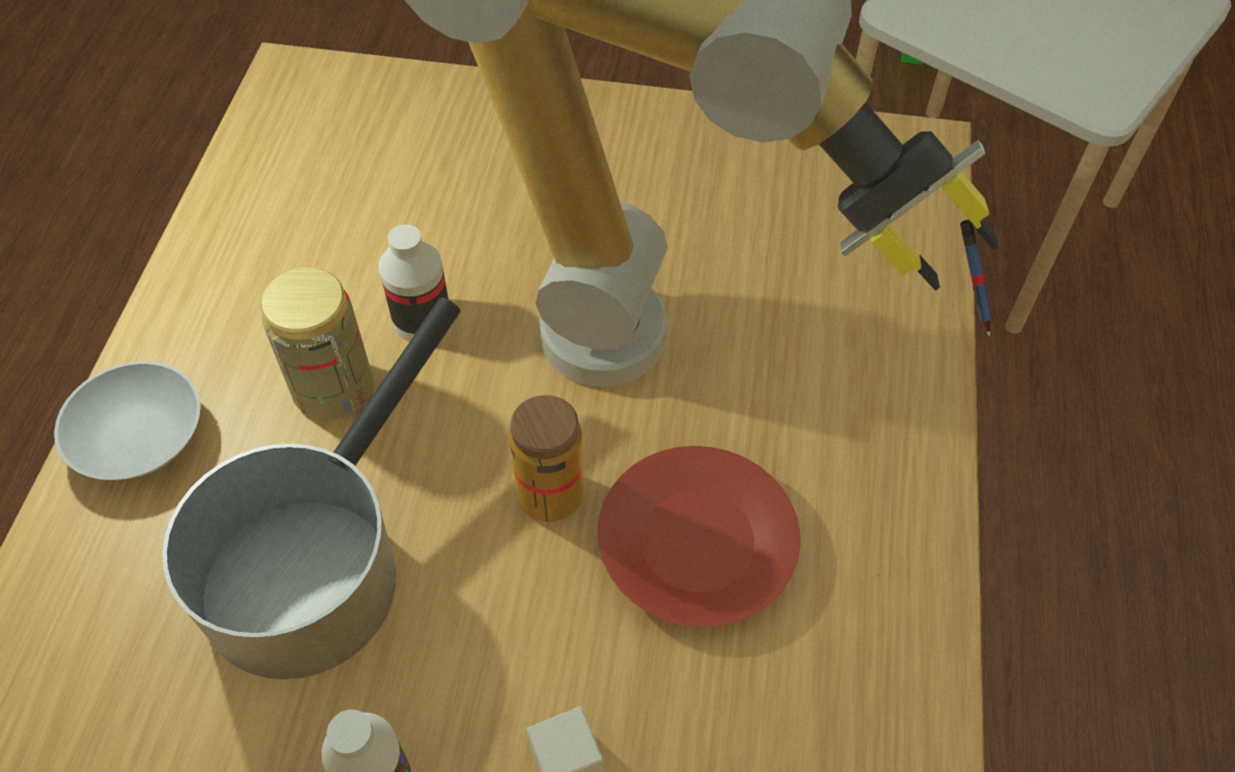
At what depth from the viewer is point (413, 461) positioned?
1059 mm

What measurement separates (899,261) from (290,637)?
0.549 m

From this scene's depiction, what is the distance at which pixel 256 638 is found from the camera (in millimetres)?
863

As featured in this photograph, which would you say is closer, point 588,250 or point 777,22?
point 777,22

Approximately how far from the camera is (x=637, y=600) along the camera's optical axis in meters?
0.961

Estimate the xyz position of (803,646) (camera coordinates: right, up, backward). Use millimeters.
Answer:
(155, -217, -959)

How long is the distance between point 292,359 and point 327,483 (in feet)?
0.369

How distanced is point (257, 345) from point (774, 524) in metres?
0.532

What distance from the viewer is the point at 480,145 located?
129.5 cm

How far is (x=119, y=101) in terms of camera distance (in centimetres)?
229.1

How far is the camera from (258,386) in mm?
1106

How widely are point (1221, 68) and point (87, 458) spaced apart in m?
2.288

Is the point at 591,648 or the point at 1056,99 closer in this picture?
the point at 591,648

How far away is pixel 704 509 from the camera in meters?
1.028

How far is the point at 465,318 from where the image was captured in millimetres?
1154

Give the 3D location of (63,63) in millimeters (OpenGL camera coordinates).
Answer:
(-1134, 660, -2356)

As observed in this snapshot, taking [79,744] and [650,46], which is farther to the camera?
[79,744]
